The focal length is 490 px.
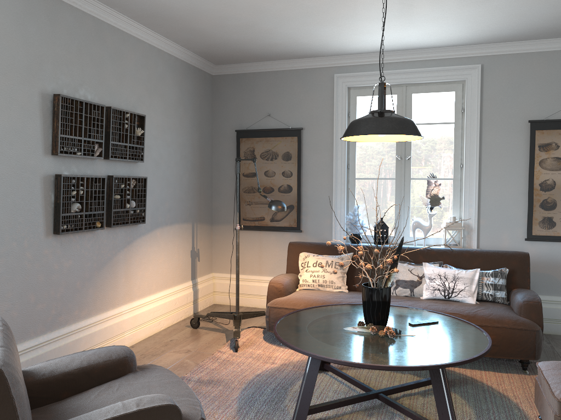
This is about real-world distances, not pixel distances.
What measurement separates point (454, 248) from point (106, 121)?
10.4 ft

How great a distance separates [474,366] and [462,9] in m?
2.73

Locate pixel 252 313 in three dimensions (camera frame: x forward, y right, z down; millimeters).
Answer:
(4568, -265, 1001)

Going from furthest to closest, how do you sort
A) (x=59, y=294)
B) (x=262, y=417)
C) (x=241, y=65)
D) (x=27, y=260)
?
1. (x=241, y=65)
2. (x=59, y=294)
3. (x=27, y=260)
4. (x=262, y=417)

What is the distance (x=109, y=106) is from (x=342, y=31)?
2091 millimetres

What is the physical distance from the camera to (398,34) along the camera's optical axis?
4.35 m

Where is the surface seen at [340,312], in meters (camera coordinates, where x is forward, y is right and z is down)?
(3.40, 0.42, 0.74)

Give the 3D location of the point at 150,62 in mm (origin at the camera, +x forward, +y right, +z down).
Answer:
(4417, -1178, -1319)

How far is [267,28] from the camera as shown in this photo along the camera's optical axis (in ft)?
13.8

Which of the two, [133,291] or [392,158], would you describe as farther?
[392,158]

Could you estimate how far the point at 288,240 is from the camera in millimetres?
5384

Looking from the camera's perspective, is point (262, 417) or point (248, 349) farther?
point (248, 349)

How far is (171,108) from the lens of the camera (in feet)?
15.6

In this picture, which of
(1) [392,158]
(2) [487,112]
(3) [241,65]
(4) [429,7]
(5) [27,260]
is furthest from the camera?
(3) [241,65]

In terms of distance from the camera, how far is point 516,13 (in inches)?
150

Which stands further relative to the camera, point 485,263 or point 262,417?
point 485,263

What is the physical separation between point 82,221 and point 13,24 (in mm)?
1360

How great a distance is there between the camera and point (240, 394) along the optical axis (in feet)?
10.3

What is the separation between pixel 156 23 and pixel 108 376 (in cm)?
296

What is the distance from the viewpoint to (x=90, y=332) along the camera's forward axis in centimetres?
367

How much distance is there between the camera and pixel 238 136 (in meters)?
5.47

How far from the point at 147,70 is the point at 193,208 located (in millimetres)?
1537

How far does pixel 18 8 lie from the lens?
3037mm
